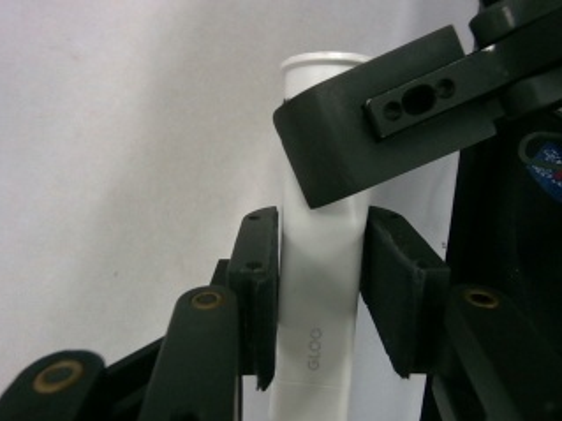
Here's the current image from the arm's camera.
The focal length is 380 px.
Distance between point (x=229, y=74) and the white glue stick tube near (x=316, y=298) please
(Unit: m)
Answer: 0.125
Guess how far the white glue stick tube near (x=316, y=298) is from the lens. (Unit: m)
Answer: 0.087
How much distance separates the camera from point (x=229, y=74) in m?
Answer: 0.176
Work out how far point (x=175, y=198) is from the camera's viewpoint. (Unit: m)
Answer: 0.161
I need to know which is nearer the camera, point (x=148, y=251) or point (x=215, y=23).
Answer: point (x=148, y=251)
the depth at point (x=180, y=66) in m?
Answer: 0.171
